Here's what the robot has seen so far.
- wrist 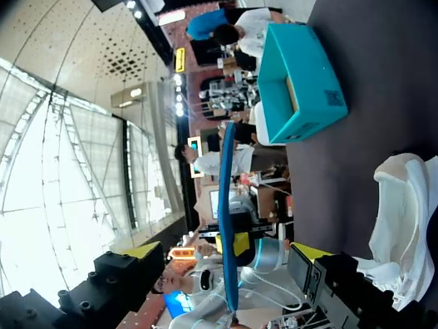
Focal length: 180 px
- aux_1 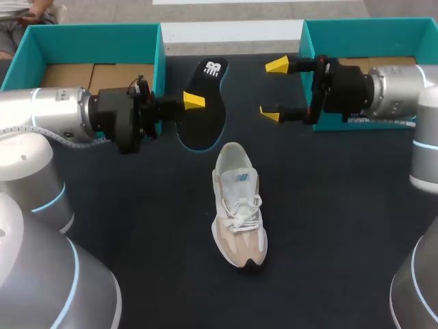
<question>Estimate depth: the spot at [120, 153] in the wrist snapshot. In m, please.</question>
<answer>About 5.5 metres</answer>
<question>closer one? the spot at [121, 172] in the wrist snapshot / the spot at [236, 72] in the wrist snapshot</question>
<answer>The spot at [236, 72] in the wrist snapshot</answer>
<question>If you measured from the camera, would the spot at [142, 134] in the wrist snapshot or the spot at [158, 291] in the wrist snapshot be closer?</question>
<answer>The spot at [158, 291] in the wrist snapshot</answer>
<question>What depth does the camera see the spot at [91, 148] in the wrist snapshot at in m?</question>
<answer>About 4.3 metres</answer>
